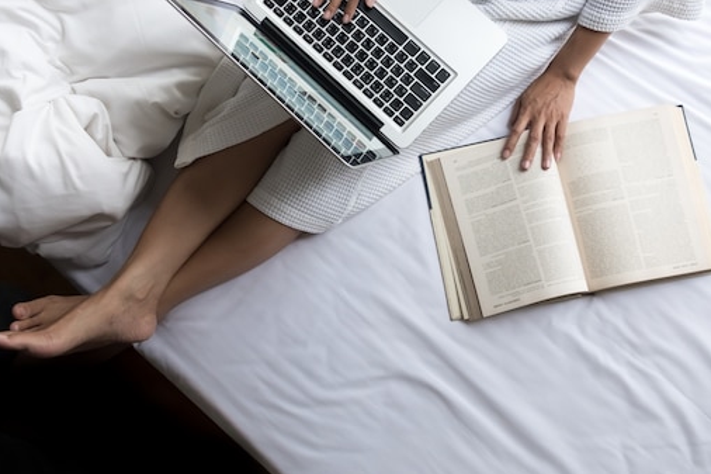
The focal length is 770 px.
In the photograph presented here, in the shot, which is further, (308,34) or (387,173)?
(387,173)

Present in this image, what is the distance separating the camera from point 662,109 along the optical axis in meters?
1.05

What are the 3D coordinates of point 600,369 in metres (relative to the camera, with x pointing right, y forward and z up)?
(0.32, 1.00, -0.17)

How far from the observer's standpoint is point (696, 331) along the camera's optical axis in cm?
100

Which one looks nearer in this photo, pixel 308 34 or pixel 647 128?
pixel 308 34

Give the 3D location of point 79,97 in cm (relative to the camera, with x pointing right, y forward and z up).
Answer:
(-35, 98, 18)

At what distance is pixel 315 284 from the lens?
1038 mm

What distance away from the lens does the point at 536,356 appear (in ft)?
3.31

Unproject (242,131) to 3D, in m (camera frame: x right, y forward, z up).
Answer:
(-0.14, 0.98, 0.13)

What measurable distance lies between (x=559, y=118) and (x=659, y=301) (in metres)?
0.28

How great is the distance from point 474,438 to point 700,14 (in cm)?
67

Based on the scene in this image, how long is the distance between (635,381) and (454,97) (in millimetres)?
441

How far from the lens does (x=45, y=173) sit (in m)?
0.92

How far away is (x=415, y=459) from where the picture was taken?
0.99 m

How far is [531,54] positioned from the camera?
1020mm

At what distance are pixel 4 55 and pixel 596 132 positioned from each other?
77 centimetres

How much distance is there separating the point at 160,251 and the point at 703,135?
0.75m

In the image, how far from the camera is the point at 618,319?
39.9 inches

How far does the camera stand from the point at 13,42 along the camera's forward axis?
956 millimetres

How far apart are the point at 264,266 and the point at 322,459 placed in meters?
0.27
